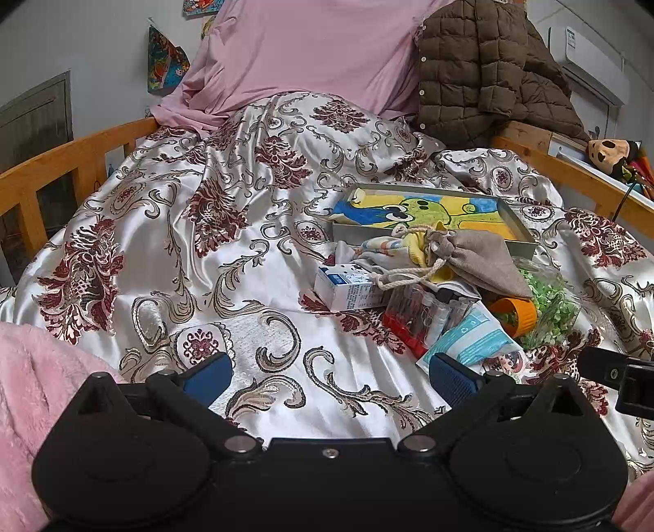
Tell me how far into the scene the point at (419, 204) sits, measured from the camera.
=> Measured from the camera, the point at (419, 204) is 65.0 centimetres away.
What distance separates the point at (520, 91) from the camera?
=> From the lens, the point at (520, 91) is about 71.8 centimetres away.
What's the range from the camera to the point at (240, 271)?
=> The point at (240, 271) is at a depth of 38.4 centimetres.
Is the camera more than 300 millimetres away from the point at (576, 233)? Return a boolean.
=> True
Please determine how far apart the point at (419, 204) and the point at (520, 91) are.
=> A string stretched from the point at (419, 204) to the point at (520, 91) would measure 62.7 centimetres.
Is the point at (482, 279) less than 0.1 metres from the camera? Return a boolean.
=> False
